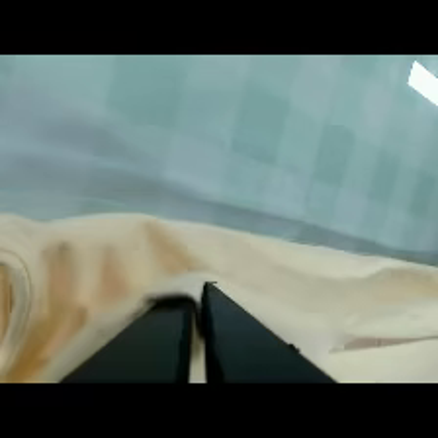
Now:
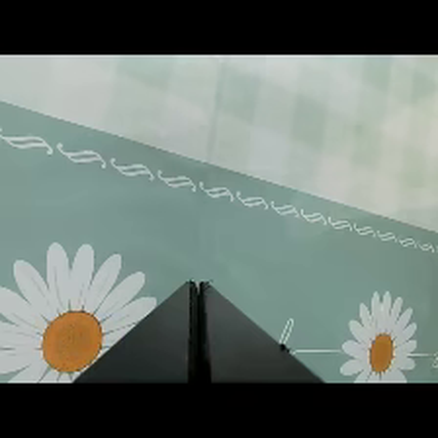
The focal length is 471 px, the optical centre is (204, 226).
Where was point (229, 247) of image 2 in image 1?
out of view
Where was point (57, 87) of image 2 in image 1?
out of view
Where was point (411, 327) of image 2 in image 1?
out of view
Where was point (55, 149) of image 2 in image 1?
out of view
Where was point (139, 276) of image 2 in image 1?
out of view
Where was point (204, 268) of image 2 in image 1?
out of view
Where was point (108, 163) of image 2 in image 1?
out of view
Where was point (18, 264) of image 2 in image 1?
out of view
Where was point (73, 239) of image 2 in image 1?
out of view
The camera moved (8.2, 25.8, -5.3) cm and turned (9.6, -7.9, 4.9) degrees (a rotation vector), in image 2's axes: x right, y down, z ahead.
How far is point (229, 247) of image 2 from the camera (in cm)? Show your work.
Match in image 1: out of view, so can't triangulate
Depth by eye: about 35.0 cm
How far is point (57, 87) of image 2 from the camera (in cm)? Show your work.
Match in image 1: out of view, so can't triangulate
Depth by eye: about 27.5 cm
